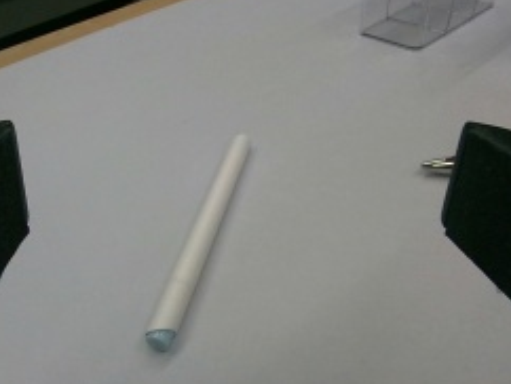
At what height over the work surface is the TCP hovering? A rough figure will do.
approximately 4 in
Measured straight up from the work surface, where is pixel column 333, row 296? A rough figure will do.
approximately 0 in
